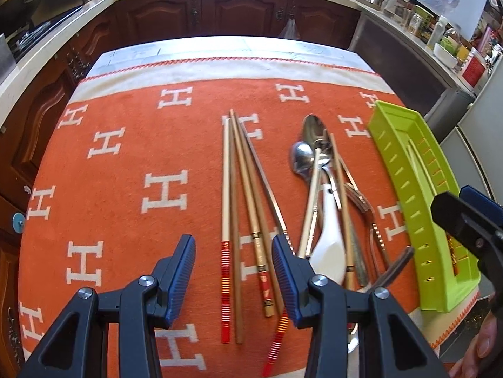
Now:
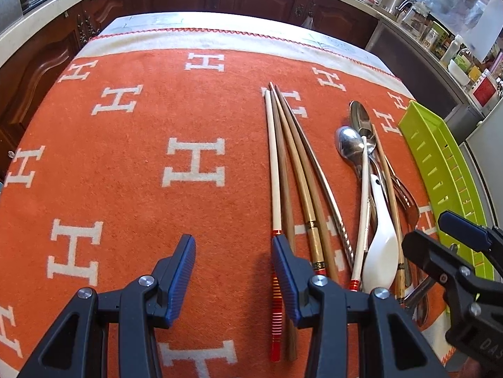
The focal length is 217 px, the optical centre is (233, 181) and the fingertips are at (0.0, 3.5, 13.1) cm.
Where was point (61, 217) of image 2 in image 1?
[73, 240]
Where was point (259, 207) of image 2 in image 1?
[213, 224]
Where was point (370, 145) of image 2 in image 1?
[325, 156]
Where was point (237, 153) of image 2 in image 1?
[197, 181]
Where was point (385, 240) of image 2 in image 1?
[328, 245]
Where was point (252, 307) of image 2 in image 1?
[207, 300]
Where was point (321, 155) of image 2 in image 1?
[272, 173]
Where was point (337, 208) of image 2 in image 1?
[282, 219]
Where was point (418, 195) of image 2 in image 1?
[383, 196]
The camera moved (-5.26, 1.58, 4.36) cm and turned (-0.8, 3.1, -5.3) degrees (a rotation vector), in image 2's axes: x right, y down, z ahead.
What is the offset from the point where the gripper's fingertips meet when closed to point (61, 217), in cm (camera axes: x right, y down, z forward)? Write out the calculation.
Same point in image 1: (73, 240)
Lens distortion: too large to triangulate
Depth by eye ≈ 12.5 cm
Right of the camera ≈ -13.2 cm
Down from the camera ≈ 2.8 cm
Offset = (right, down, depth) - fingertips = (-13.2, 2.8, 12.5) - (0.0, 3.5, 13.1) = (-13.2, -0.7, -0.6) cm
Between the fingers? no
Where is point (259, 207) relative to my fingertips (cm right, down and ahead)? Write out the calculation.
Same point in image 1: (213, 224)
Lens distortion: small
With the camera's turn undone = (213, 224) rotated by (0.8, -3.1, 5.3) degrees = (197, 219)
Disparity in x = 197 - 259 = -62 px
Pixels from centre = 197 - 233 = -36 px
Depth = (focal length × move right - pixels from centre × move ahead) / disparity = (217 × (-5.26) - (-36) × 4.36) / (-62) = (-1141.42 - (-156.96)) / (-62) = -984.46 / (-62) = 15.9 cm
Right of the camera = (x - centre x) × depth / focal length = (259 - 233) × 15.9 / 217 = 1.9 cm
Down from the camera = (y - centre y) × depth / focal length = (207 - 181) × 15.9 / 217 = 1.9 cm
Offset = (right, down, depth) - fingertips = (1.9, 1.9, 15.9) - (0.0, 3.5, 13.1) = (1.9, -1.6, 2.8) cm
Between the fingers? no
